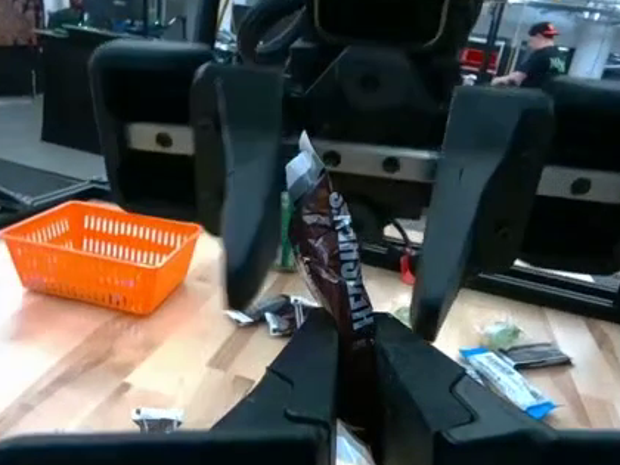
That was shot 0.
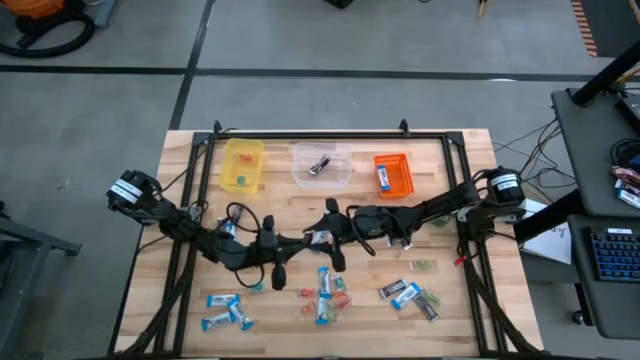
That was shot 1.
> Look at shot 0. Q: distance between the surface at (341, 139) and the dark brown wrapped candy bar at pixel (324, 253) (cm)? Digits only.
7.7
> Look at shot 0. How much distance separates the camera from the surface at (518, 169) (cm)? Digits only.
13.8
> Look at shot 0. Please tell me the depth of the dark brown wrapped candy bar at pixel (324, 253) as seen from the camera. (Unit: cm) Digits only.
9.9
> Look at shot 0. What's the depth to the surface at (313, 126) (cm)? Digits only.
16.6
